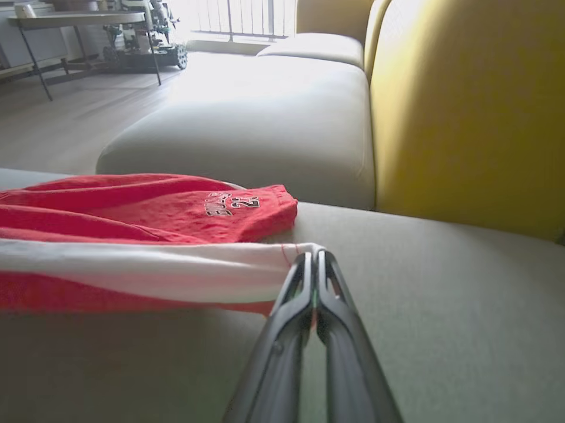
> I'd like to know which is nearer the camera: the surface at (x=184, y=117) or the surface at (x=216, y=145).
1: the surface at (x=184, y=117)
2: the surface at (x=216, y=145)
2
> What's the depth to the surface at (x=256, y=44)?
1: 318.1 cm
2: 475.6 cm
1
> For this image, determine the depth of the surface at (x=74, y=71).
1: 522.8 cm
2: 52.4 cm
3: 242.8 cm
4: 112.8 cm
3
> Camera distance of the surface at (x=229, y=134)?
1: 125.6 cm
2: 58.0 cm
2
> So how far away from us is the surface at (x=190, y=208) in this picture?
1: 47.5 cm
2: 101.9 cm
3: 32.4 cm
4: 69.5 cm
3
